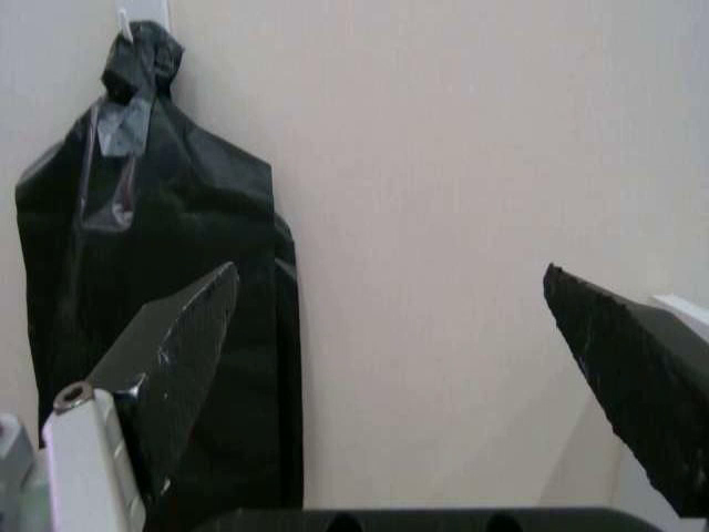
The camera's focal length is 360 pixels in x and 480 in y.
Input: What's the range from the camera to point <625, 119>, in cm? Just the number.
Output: 38.7
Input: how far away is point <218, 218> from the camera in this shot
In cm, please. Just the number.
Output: 35.3
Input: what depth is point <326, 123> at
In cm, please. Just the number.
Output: 39.0
